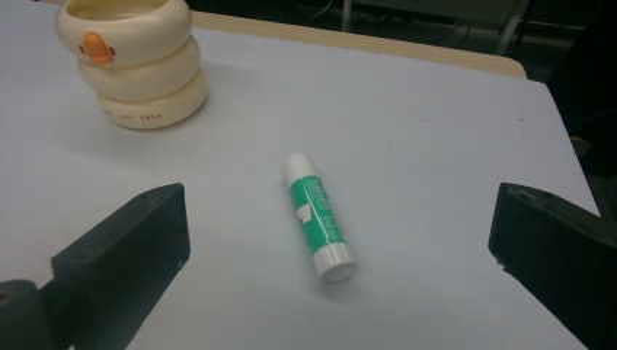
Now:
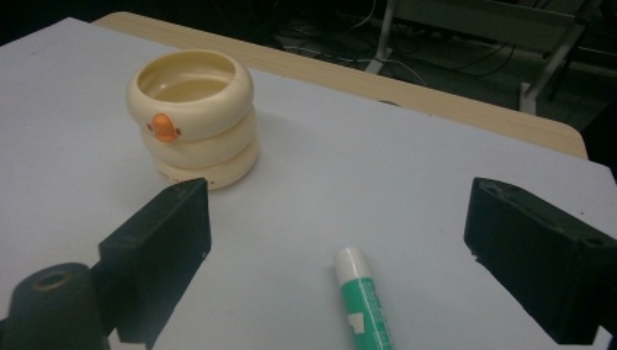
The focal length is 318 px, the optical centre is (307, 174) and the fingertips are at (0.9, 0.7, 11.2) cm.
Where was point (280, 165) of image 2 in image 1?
[230, 105]
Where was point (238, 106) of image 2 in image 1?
[174, 30]
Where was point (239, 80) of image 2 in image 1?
[172, 4]
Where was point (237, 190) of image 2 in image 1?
[186, 127]
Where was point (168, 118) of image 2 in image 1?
[99, 36]
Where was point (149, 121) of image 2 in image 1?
[80, 43]
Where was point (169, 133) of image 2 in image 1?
[103, 53]
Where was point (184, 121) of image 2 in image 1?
[116, 40]
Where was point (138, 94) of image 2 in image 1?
[67, 17]
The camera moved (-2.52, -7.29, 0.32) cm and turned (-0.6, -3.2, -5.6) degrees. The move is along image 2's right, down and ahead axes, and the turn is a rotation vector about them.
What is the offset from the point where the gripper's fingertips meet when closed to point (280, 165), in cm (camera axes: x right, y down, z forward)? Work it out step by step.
Match in image 1: (230, 105)
Lens distortion: small
With the camera's turn undone = (230, 105) rotated by (0.6, 3.2, 5.6) degrees = (256, 96)
Disparity in y = 96 - 165 = -69 px
Pixels from centre = 96 - 174 = -78 px
Depth = (focal length × move down - pixels from centre × move ahead) / disparity = (318 × (-7.29) - (-78) × 0.32) / (-69) = (-2318.22 - (-24.96)) / (-69) = -2293.26 / (-69) = 33.2 cm
Right of the camera = (x - centre x) × depth / focal length = (280 - 307) × 33.2 / 318 = -2.8 cm
Down from the camera = (y - centre y) × depth / focal length = (165 - 174) × 33.2 / 318 = -0.9 cm
From the fingertips = (right, down, depth) - fingertips = (-2.8, -0.9, 33.2) - (0.9, 0.7, 11.2) = (-3.7, -1.6, 22.0) cm
Would closing now pinch that exact spot? no
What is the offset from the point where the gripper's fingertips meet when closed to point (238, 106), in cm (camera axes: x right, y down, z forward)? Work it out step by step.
Match in image 1: (174, 30)
Lens distortion: small
With the camera's turn undone = (174, 30) rotated by (0.6, 3.2, 5.6) degrees = (208, 18)
Disparity in y = 18 - 106 = -88 px
Pixels from centre = 18 - 174 = -156 px
Depth = (focal length × move down - pixels from centre × move ahead) / disparity = (318 × (-7.29) - (-156) × 0.32) / (-88) = (-2318.22 - (-49.92)) / (-88) = -2268.3 / (-88) = 25.8 cm
Right of the camera = (x - centre x) × depth / focal length = (238 - 307) × 25.8 / 318 = -5.6 cm
Down from the camera = (y - centre y) × depth / focal length = (106 - 174) × 25.8 / 318 = -5.5 cm
From the fingertips = (right, down, depth) - fingertips = (-5.6, -5.5, 25.8) - (0.9, 0.7, 11.2) = (-6.5, -6.2, 14.6) cm
Would closing now pinch that exact spot? no
